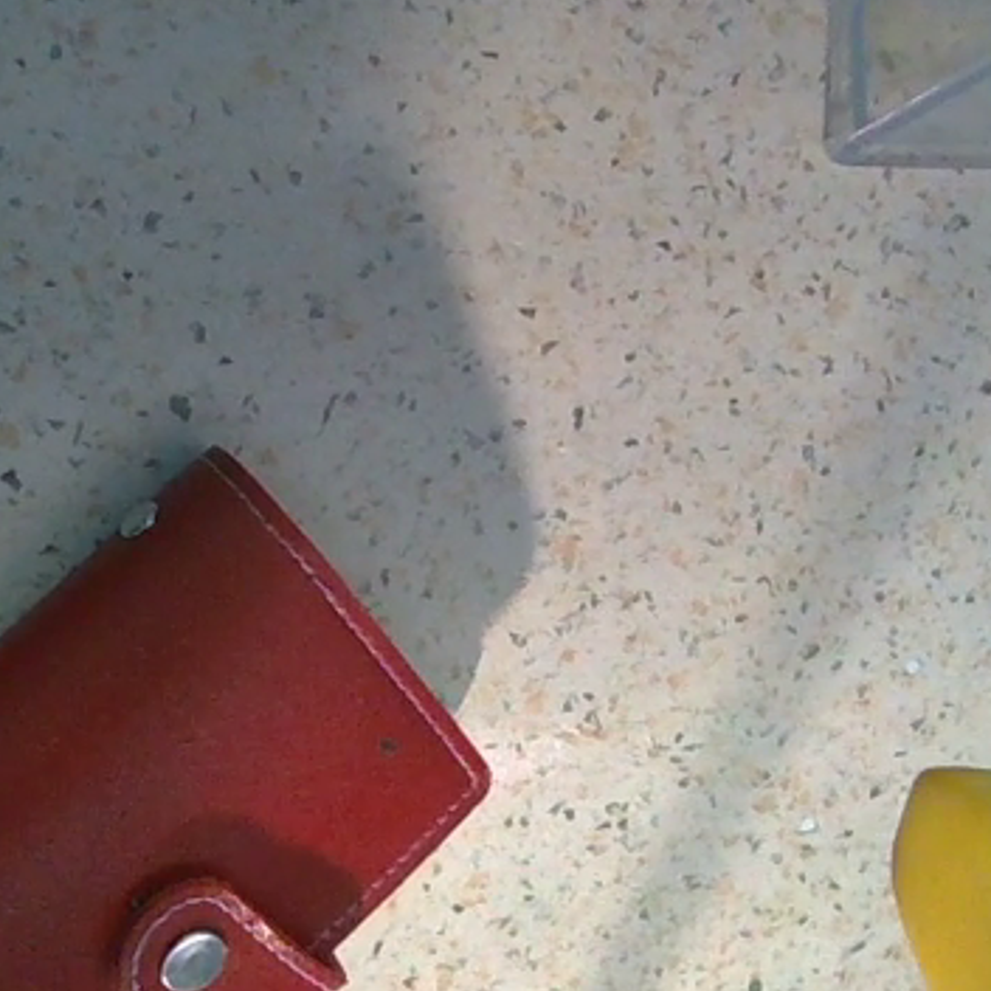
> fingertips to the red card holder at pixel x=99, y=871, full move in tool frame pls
left by 3.5 cm, then down by 5.4 cm, then forward by 4.1 cm
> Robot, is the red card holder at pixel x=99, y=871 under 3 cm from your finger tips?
nope
